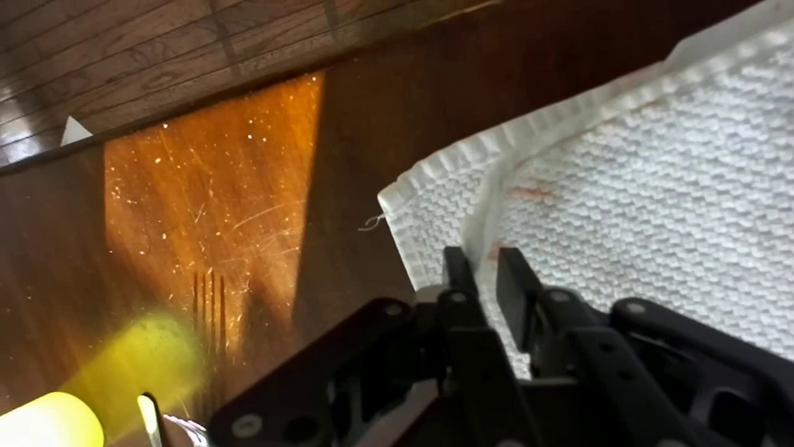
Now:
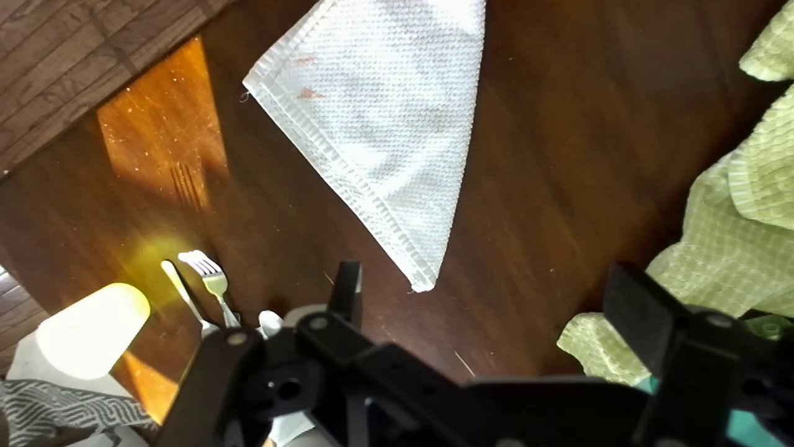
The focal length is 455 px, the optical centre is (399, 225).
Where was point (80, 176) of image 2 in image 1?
[55, 229]
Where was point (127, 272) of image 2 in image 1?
[85, 383]
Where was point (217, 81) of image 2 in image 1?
[326, 164]
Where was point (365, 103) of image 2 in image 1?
hidden
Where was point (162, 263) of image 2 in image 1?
[140, 398]
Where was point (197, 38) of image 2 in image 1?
[316, 78]
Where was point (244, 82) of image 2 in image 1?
[382, 195]
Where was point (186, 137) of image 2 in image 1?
[237, 236]
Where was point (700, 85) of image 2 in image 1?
out of view
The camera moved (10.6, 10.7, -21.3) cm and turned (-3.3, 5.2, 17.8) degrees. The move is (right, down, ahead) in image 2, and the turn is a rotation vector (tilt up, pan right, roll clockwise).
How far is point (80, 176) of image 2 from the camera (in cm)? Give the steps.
Match in image 1: (55, 229)
Lens distortion: small
With the camera's turn undone = (55, 229) rotated by (3.3, -5.2, -17.8) degrees = (3, 322)
Disparity in y = 322 - 176 = 146 px
Pixels from centre = 322 - 225 = 97 px
Depth = (focal length * move down - pixels from centre * move ahead) / disparity = (455 * 10.7 - 97 * (-21.3)) / 146 = (4868.5 - (-2066.1)) / 146 = 6934.6 / 146 = 47.5 cm
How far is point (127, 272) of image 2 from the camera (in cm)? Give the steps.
Match in image 1: (85, 383)
Lens distortion: small
With the camera's turn undone = (85, 383) rotated by (3.3, -5.2, -17.8) degrees = (93, 461)
Disparity in y = 461 - 272 = 189 px
Pixels from centre = 461 - 225 = 236 px
Depth = (focal length * move down - pixels from centre * move ahead) / disparity = (455 * 10.7 - 236 * (-21.3)) / 189 = (4868.5 - (-5026.8)) / 189 = 9895.3 / 189 = 52.4 cm
